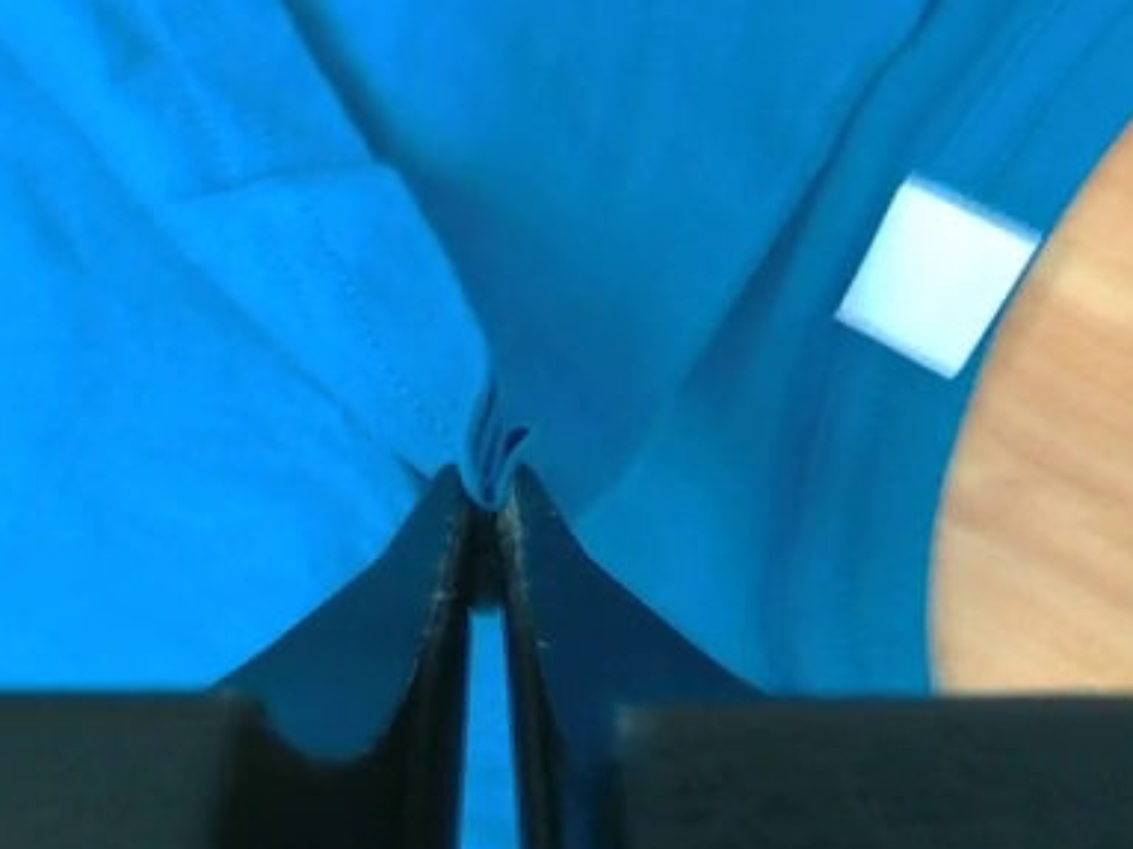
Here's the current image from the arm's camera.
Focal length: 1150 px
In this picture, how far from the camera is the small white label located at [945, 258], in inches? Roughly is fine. 7 in
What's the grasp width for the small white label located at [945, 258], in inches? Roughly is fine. 1 in
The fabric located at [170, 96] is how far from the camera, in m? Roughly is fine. 0.21 m
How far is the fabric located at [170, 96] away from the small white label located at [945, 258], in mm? 138 mm
